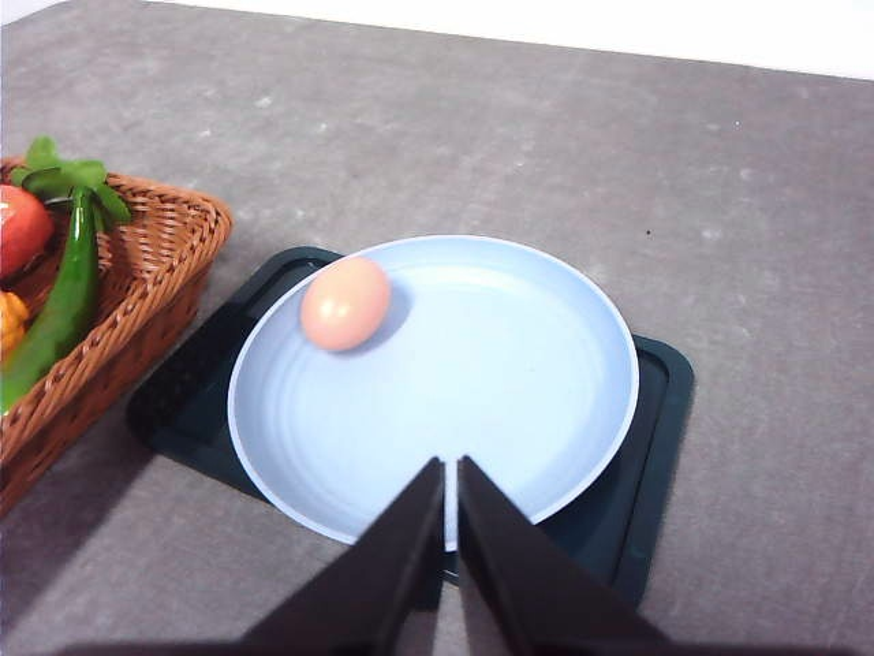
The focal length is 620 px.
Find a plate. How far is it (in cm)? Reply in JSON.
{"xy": [499, 361], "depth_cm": 33.1}
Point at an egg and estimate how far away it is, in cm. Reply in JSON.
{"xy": [344, 306], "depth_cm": 32.1}
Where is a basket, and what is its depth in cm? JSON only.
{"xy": [134, 306], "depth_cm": 29.2}
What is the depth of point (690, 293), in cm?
37.4
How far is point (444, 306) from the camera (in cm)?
36.0
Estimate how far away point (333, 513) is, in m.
0.269
